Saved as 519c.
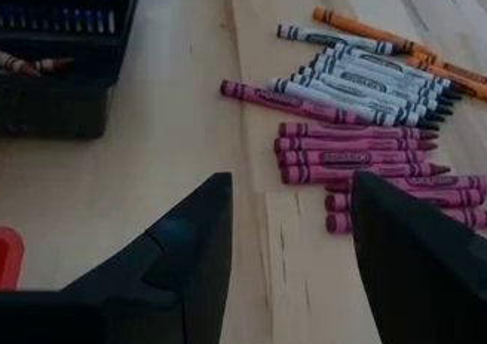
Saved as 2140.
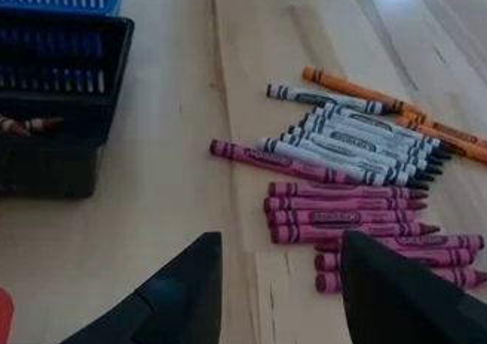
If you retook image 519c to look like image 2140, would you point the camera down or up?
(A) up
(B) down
A
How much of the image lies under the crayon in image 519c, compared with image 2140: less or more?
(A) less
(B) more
B
